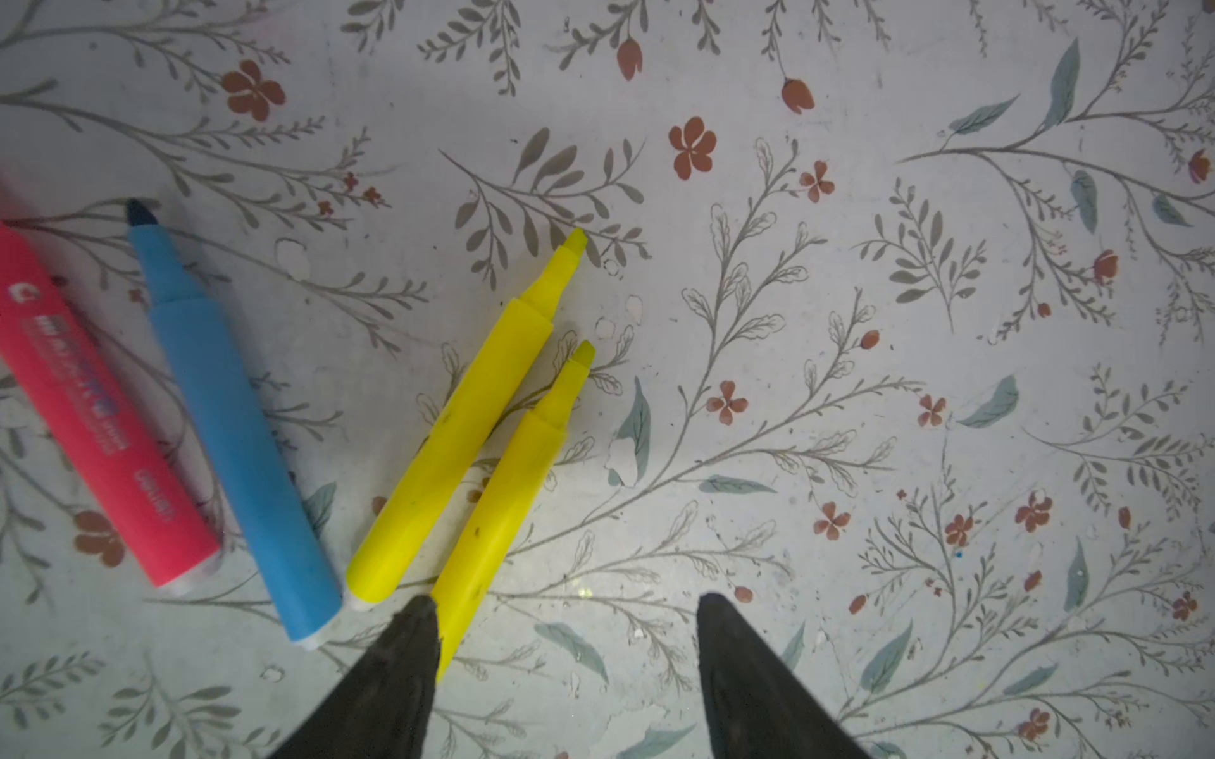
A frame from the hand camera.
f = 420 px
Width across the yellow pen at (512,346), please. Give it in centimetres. 1.5cm.
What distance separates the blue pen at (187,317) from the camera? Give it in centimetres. 11.1cm.
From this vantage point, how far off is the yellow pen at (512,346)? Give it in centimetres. 12.5cm.
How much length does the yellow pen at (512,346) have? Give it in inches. 4.7in.
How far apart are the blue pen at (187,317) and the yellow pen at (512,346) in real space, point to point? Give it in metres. 0.084m.
